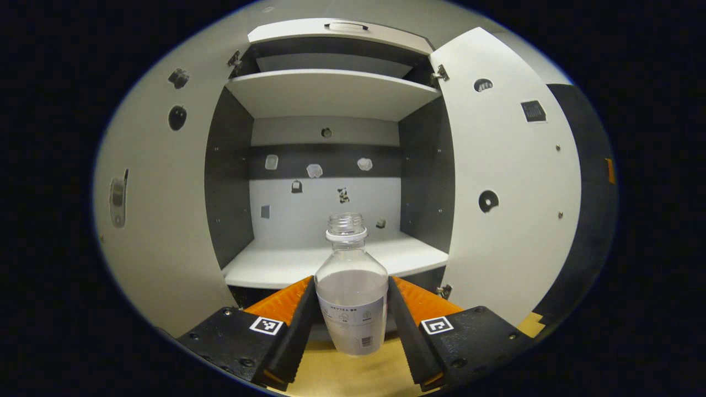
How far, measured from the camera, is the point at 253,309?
76mm

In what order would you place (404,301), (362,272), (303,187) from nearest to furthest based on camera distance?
(404,301) < (362,272) < (303,187)

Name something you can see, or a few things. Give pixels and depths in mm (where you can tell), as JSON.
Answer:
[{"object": "clear uncapped bottle", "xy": [352, 298]}, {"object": "cabinet", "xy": [325, 94], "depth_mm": 352}, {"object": "wooden tabletop", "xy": [341, 375]}]

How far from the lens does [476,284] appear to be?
0.23 metres

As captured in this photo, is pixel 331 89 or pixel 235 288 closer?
pixel 235 288

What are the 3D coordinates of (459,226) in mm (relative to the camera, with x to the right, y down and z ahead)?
(207, 57, 299)

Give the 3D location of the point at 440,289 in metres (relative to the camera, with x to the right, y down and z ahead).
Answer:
(0.196, 0.225, 0.315)

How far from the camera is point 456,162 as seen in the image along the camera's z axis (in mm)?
306

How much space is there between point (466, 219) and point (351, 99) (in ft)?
1.37

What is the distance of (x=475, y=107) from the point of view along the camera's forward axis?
0.734 ft

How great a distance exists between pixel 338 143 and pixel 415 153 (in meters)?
0.23

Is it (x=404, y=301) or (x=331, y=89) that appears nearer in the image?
(x=404, y=301)

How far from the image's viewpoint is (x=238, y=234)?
0.36 metres

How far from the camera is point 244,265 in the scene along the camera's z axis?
11.40 inches

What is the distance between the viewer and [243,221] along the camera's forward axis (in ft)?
1.34

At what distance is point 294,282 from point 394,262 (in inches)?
7.57

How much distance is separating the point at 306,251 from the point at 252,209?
237 mm

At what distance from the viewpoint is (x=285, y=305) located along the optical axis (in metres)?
0.09
